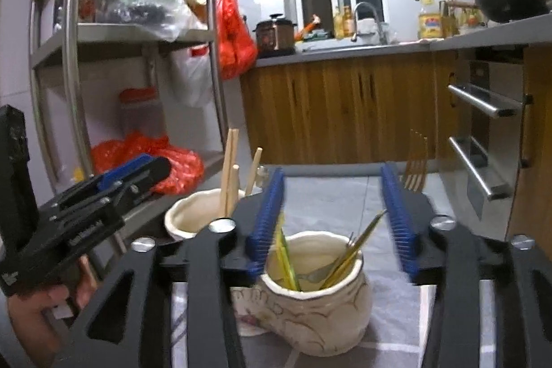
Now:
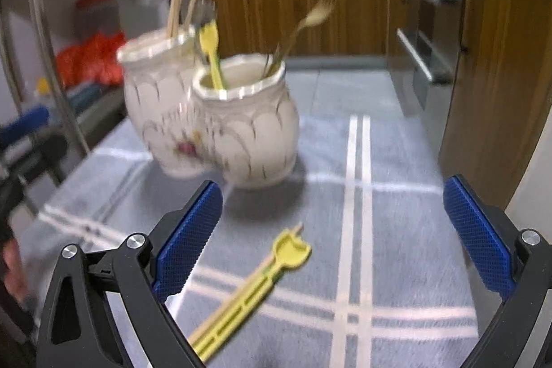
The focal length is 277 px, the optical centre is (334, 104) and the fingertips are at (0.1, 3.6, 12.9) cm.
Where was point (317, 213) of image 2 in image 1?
out of view
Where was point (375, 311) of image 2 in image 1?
out of view
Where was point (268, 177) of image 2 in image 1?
[339, 350]
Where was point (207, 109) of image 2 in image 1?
[278, 301]
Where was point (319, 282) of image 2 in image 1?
out of view
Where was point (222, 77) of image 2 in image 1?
[290, 261]
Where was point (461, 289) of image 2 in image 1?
out of view
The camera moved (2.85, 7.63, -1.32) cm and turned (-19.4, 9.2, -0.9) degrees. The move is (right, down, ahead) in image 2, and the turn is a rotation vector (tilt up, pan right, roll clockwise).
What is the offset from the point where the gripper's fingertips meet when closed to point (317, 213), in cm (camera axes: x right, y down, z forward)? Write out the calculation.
Same point in image 1: out of view, so can't triangulate
Estimated depth ≈ 21.4 cm
Right of the camera ≈ -1.4 cm
Down from the camera ≈ 8.9 cm
From the fingertips = (right, down, depth) - fingertips = (-1.4, 8.9, 21.4) - (0.1, 3.6, 12.9) = (-1.5, 5.3, 8.5) cm
Would closing now pinch that exact spot? no
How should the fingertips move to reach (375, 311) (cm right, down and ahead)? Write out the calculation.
Same point in image 1: out of view, so can't triangulate
Estimated depth ≈ 13.6 cm
Right of the camera ≈ 2.6 cm
Down from the camera ≈ 13.0 cm
From the fingertips = (right, down, depth) - fingertips = (2.6, 13.0, 13.6) - (0.1, 3.6, 12.9) = (2.5, 9.4, 0.7) cm
Would closing now pinch that exact spot? no
